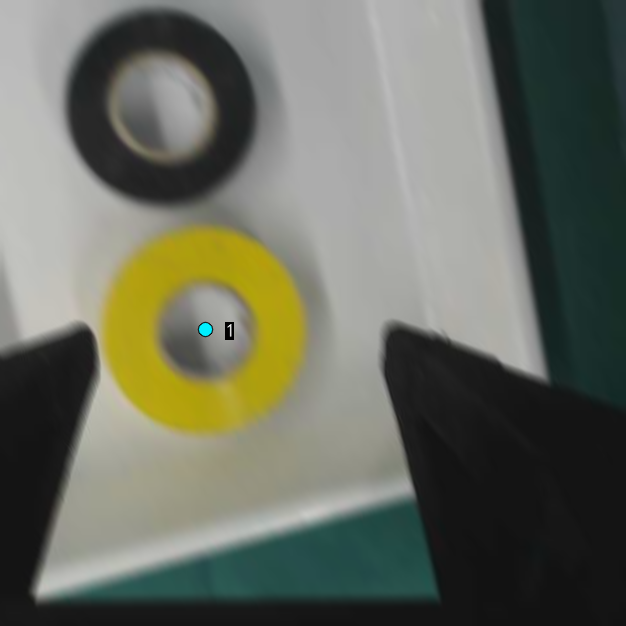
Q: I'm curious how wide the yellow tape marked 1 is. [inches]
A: The yellow tape marked 1 has a width of 2.8 inches.
